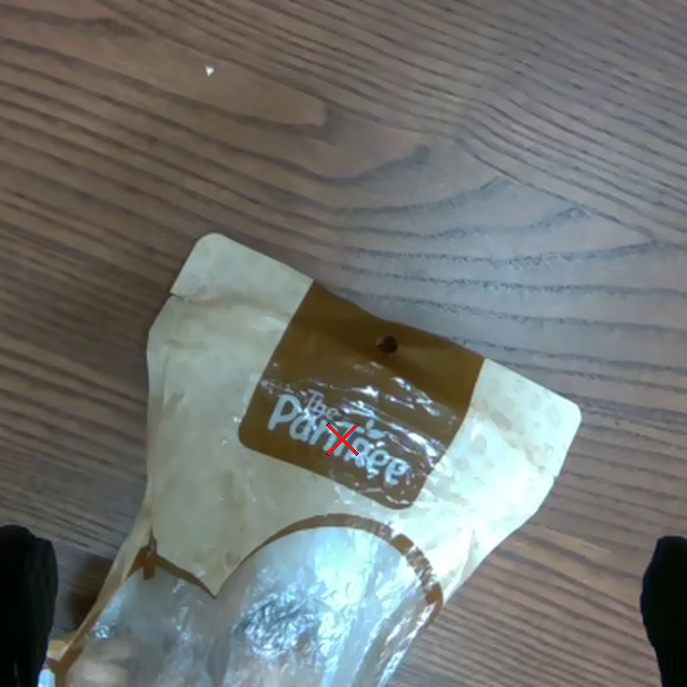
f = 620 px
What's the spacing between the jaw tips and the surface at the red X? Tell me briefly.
My estimate: 0.120 m.

